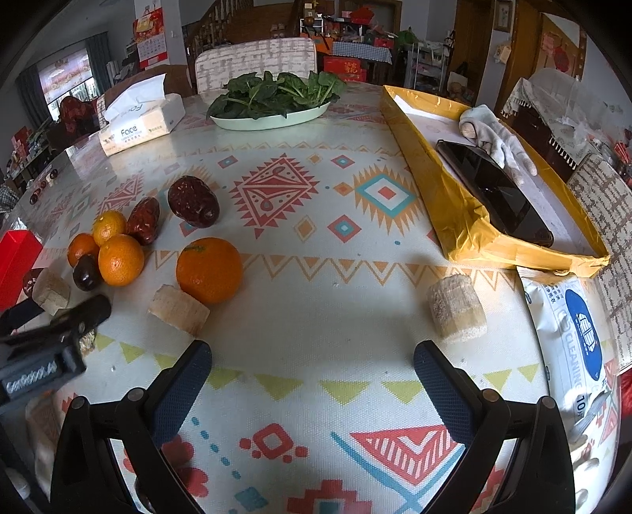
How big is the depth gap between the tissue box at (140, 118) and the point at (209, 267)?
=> approx. 13.1 cm
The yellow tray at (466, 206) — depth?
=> approx. 11.6 cm
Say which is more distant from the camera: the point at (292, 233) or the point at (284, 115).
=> the point at (284, 115)
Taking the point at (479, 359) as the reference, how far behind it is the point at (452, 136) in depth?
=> approx. 15.2 cm
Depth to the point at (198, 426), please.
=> approx. 9.1 cm
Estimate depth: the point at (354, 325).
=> approx. 12.1 cm
